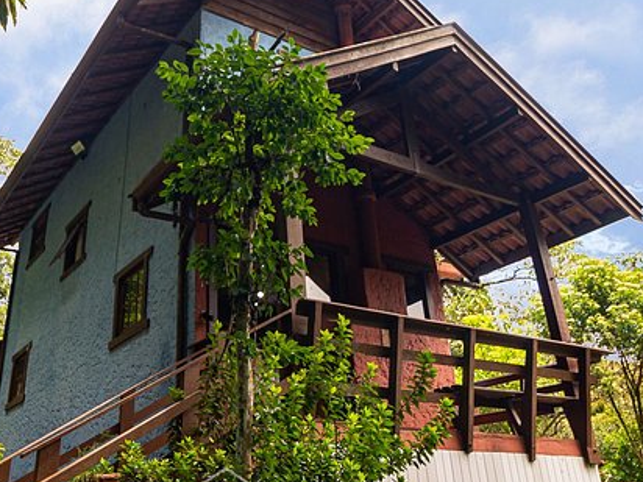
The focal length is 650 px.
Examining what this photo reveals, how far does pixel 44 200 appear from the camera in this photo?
497 inches

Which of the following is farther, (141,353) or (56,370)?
(56,370)

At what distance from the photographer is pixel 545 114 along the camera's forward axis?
811cm

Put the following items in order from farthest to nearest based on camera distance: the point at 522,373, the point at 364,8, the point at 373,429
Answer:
the point at 364,8
the point at 522,373
the point at 373,429

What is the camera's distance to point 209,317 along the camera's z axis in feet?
20.8

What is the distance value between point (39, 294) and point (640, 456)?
1341cm

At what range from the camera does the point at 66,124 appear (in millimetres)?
9848

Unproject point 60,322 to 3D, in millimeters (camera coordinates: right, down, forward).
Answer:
(-4283, 1337, 10225)

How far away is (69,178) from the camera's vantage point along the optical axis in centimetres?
1144

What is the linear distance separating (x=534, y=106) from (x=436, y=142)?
160 centimetres

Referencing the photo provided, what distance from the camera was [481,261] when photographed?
11.3 m

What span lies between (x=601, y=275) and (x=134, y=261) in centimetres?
1184

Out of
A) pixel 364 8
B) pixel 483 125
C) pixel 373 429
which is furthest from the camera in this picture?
pixel 364 8

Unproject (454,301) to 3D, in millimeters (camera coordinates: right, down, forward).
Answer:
(4157, 1916, 21779)

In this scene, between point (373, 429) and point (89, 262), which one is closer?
point (373, 429)

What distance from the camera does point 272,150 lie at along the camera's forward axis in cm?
342

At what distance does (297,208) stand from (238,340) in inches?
31.5

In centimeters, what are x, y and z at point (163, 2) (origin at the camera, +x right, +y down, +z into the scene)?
(-198, -299, 782)

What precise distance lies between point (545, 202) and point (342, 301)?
298cm

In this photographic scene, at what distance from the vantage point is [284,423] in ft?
10.7

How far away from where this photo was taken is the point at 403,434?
270 inches

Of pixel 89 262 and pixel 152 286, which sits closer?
pixel 152 286

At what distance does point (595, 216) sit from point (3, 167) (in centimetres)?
2106
